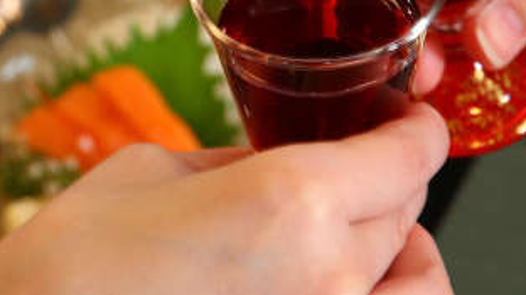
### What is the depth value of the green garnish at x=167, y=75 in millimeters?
454 mm

